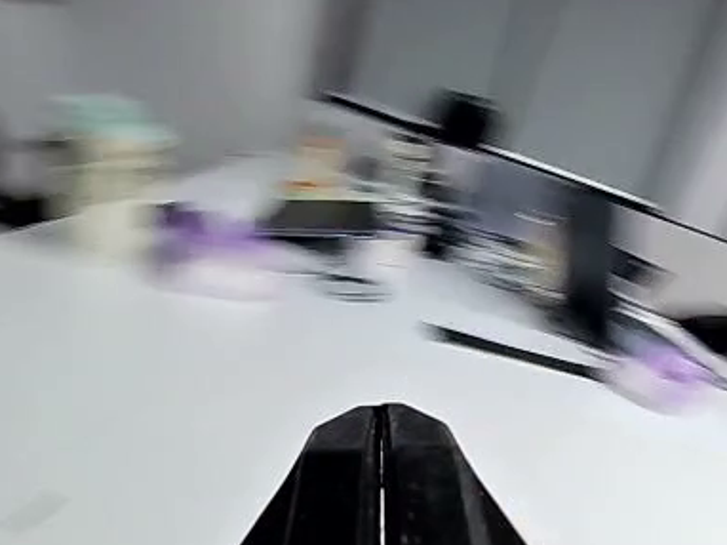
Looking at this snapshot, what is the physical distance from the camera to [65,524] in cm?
26.9

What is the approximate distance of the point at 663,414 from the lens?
0.75 metres

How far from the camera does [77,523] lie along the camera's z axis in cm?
27.3

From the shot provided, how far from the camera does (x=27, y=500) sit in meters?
0.28

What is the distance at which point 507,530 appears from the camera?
0.206 feet

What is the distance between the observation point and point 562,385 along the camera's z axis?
28.24 inches
